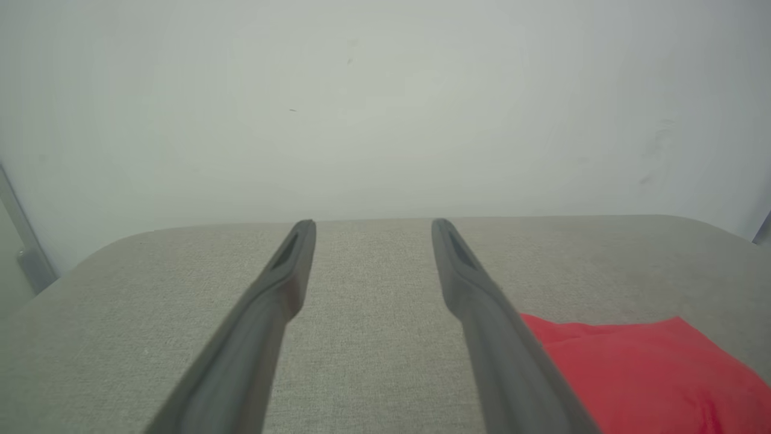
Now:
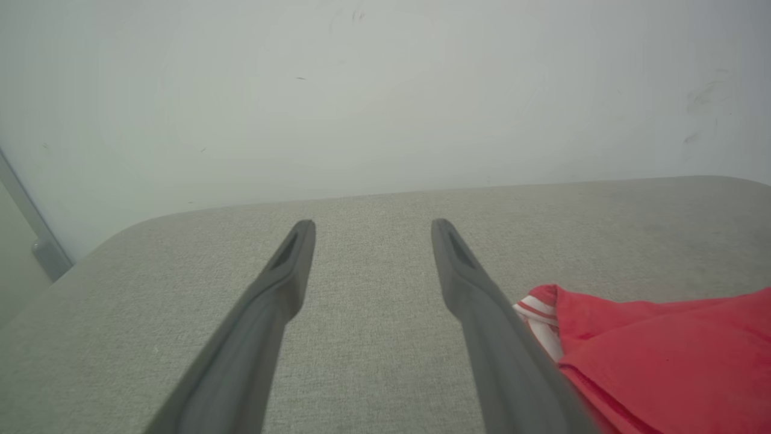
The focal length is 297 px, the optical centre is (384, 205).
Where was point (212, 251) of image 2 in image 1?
[201, 266]
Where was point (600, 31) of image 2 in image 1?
[563, 84]
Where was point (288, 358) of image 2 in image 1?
hidden
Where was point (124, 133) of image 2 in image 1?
[123, 150]
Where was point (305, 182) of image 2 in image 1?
[292, 205]
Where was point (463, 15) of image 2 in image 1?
[443, 65]
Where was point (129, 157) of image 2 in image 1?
[125, 173]
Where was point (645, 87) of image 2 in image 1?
[605, 133]
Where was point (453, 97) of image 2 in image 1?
[433, 135]
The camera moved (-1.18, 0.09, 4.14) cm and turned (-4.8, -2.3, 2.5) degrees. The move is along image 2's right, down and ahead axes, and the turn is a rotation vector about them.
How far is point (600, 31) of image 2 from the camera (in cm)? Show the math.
Same point in image 1: (563, 84)
Lens distortion: too large to triangulate
Estimated depth: about 53.0 cm
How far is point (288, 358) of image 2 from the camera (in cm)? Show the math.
Same point in image 1: hidden, so can't triangulate
Estimated depth: about 21.6 cm
